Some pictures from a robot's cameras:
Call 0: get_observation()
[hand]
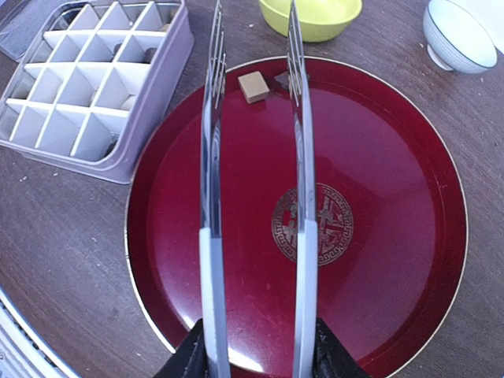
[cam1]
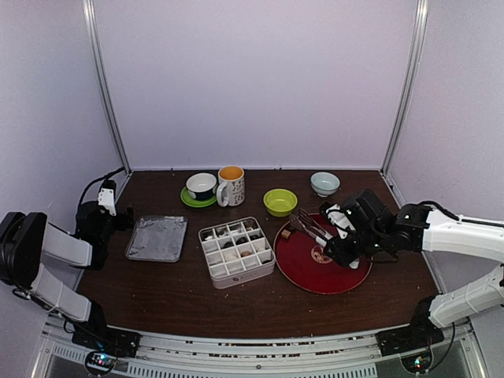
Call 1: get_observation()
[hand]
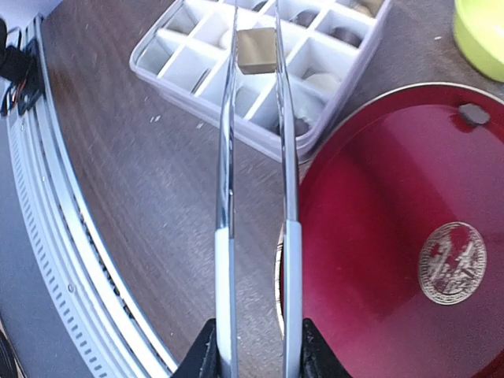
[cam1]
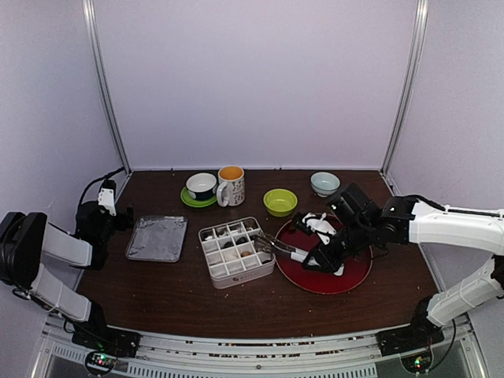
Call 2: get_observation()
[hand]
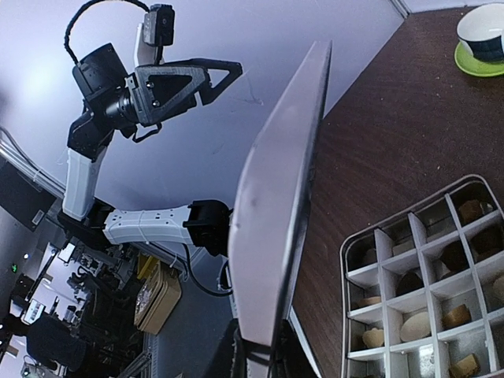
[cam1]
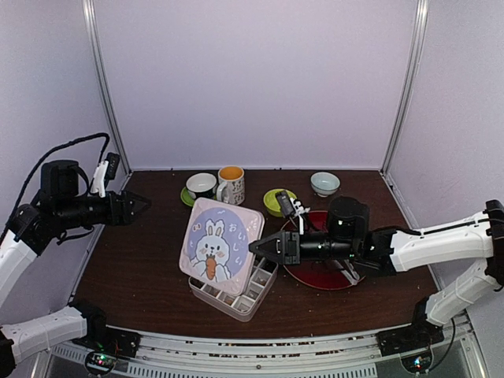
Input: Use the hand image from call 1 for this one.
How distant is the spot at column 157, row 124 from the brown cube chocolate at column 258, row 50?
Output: 16.7 cm
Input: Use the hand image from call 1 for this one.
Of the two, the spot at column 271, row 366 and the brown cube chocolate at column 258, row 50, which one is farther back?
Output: That would be the spot at column 271, row 366.
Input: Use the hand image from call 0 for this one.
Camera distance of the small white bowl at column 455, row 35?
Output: The camera is 25.1 cm from the small white bowl at column 455, row 35.
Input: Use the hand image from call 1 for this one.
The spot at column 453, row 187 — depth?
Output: It's about 18.4 cm away.
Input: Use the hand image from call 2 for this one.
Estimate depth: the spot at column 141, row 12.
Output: It's about 47.9 cm away.
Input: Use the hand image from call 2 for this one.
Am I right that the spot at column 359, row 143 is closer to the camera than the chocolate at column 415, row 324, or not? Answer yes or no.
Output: no
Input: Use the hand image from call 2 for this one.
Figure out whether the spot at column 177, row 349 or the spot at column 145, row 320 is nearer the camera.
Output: The nearer one is the spot at column 177, row 349.
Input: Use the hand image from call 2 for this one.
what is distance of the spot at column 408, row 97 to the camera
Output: Estimated at 41.4 cm.
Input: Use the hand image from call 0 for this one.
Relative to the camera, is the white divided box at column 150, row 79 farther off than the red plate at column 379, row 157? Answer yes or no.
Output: no
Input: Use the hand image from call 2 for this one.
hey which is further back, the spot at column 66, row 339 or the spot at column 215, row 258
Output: The spot at column 66, row 339, it's more distant.
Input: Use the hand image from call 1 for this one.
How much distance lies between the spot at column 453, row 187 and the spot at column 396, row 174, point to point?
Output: Approximately 5.5 cm.
